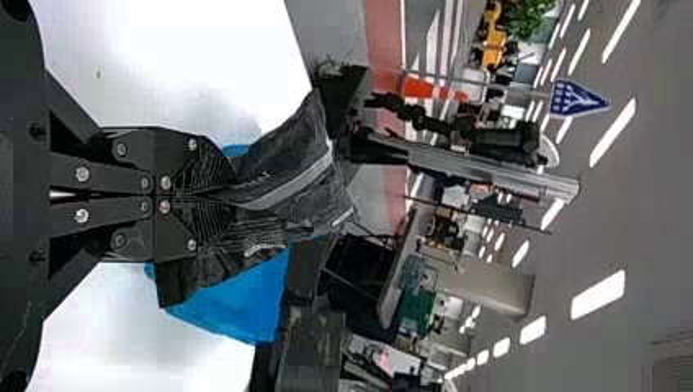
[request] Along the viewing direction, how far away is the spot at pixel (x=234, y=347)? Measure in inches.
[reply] 24.5
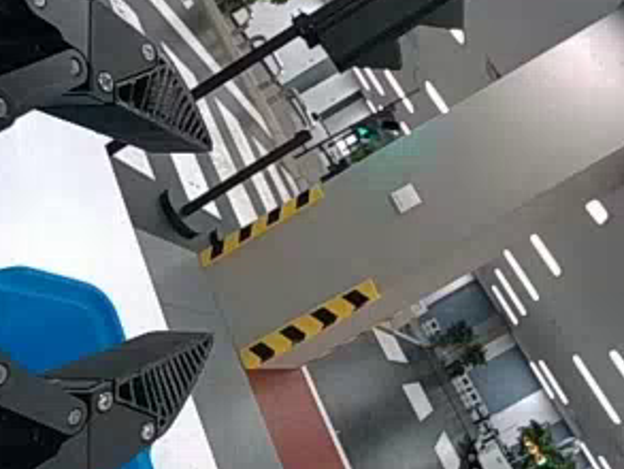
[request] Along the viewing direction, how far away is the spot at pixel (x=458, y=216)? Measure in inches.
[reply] 88.9
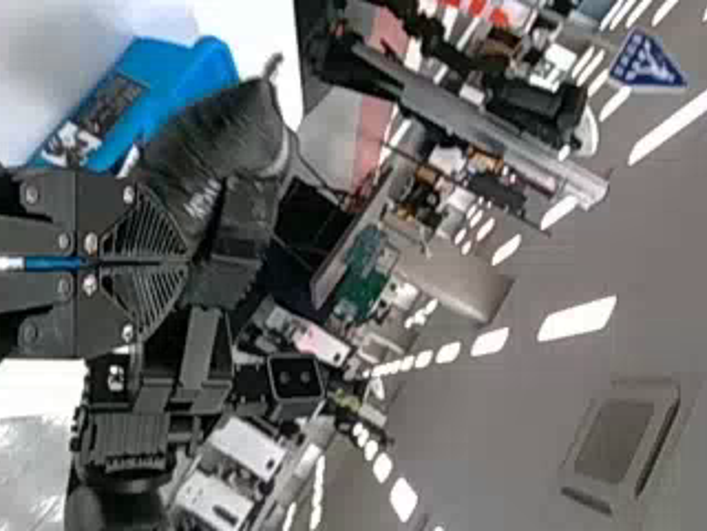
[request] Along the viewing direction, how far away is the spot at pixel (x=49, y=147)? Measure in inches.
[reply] 14.2
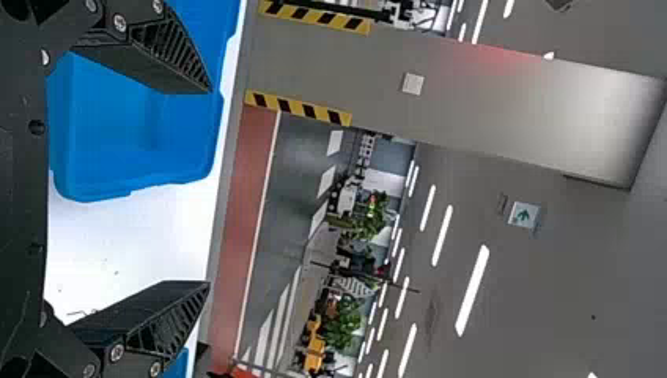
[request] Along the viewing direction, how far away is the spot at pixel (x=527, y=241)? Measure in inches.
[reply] 133.4
